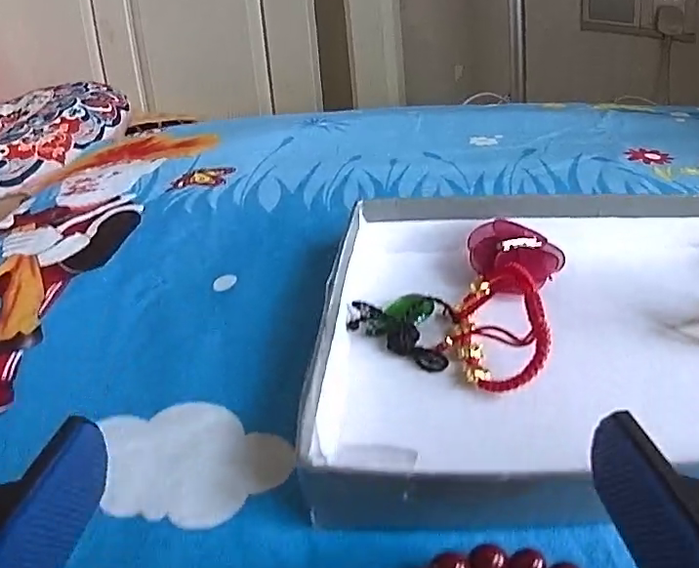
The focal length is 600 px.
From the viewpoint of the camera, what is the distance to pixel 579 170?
397mm

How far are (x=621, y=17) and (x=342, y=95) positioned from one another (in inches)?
17.20

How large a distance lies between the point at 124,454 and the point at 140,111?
0.884 meters

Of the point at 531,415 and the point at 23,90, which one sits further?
the point at 23,90

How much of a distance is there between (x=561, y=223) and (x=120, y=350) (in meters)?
0.229

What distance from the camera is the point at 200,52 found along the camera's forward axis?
0.893 meters

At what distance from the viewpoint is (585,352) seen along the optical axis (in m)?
0.238

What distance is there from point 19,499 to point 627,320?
0.806 feet

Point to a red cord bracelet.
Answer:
[502,341]

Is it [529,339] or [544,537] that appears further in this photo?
[529,339]

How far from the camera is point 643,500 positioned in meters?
0.090

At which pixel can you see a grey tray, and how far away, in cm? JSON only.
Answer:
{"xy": [531, 496], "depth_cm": 16.3}

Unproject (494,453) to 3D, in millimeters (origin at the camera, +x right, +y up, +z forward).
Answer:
(51, -60, 202)

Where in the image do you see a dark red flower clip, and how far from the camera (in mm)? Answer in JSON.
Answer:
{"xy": [516, 248], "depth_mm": 269}

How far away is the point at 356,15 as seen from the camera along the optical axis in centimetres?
77.9

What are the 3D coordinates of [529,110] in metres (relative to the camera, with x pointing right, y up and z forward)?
(0.158, 0.151, 0.497)

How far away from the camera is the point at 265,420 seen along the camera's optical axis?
22.8 cm

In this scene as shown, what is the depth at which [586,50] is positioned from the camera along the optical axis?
77.8 centimetres

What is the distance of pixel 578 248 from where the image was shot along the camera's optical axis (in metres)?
0.294
